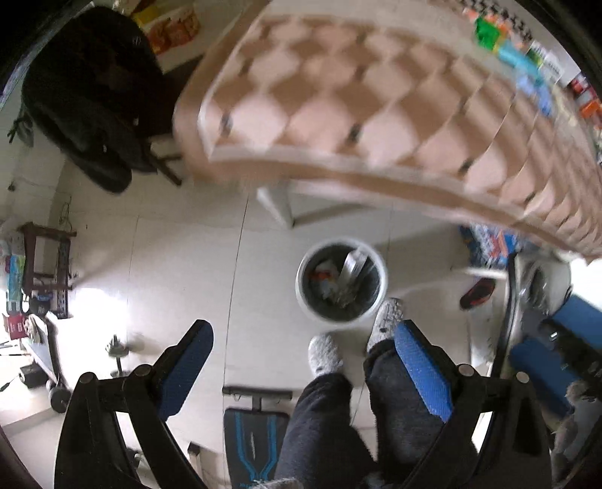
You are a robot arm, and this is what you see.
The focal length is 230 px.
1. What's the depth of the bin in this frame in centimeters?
78.7 centimetres
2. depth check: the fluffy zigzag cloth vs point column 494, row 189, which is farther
The camera can't see the fluffy zigzag cloth from here.
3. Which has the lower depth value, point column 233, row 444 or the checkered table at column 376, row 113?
the checkered table at column 376, row 113
